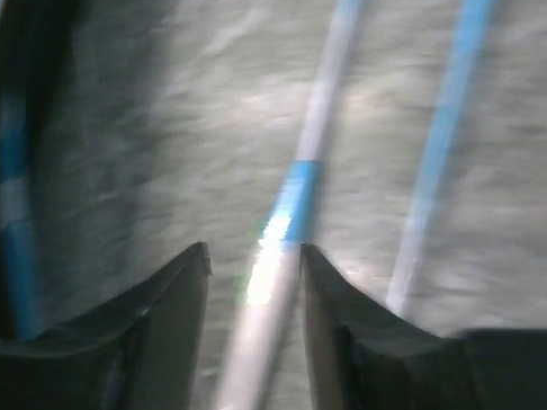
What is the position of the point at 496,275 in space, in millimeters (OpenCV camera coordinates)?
(108, 34, 215)

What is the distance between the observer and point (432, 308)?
230 millimetres

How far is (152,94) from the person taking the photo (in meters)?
0.287

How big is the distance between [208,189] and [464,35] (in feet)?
0.540

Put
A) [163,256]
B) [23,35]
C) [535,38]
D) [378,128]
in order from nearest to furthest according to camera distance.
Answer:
1. [535,38]
2. [378,128]
3. [23,35]
4. [163,256]

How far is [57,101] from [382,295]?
266 millimetres

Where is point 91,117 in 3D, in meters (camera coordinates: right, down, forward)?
(-0.130, -0.062, 0.312)

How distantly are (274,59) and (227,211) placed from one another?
0.094m

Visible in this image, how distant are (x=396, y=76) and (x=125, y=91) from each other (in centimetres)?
17.9

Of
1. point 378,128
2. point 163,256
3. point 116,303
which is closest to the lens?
point 116,303

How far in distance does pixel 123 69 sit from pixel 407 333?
27.5 cm

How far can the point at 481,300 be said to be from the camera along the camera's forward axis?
21.9 cm

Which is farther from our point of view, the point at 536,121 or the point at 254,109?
the point at 254,109

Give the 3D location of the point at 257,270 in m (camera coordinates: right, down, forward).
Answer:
(-0.009, 0.037, 0.247)

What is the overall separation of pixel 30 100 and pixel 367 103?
0.741 feet

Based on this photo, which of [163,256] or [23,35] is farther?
[163,256]

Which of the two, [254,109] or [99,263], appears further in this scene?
[99,263]

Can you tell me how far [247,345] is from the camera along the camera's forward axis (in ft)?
0.845

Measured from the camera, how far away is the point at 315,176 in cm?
24.7

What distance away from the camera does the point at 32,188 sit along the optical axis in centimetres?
35.0

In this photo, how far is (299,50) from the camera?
0.789ft

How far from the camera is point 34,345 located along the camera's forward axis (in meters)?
0.067

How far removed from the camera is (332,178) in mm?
243
